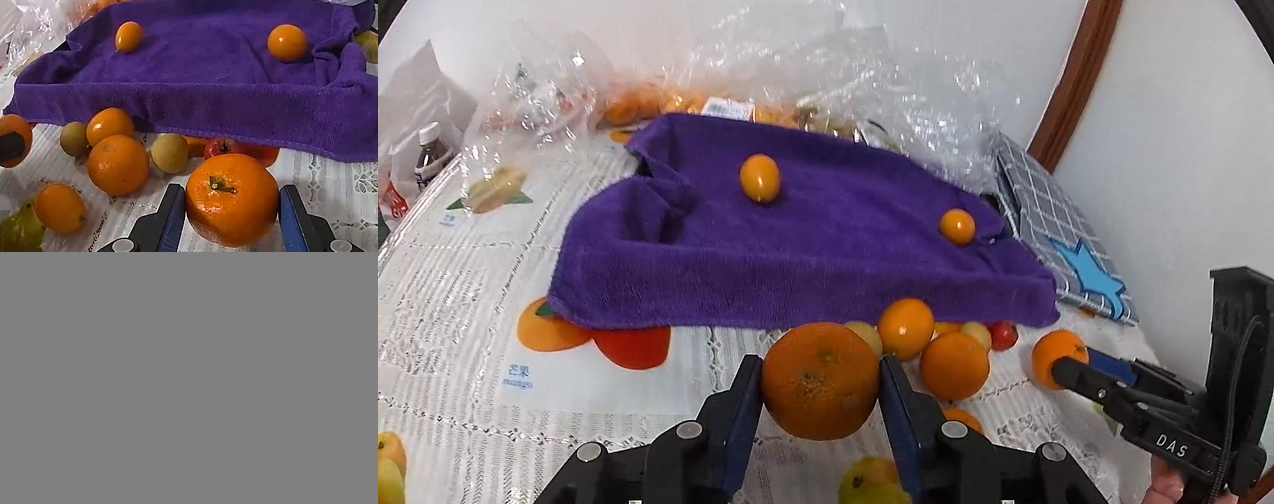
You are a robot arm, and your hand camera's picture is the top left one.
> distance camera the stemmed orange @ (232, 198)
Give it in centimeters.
10.2 centimeters.
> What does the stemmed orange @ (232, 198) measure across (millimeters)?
38 millimeters.
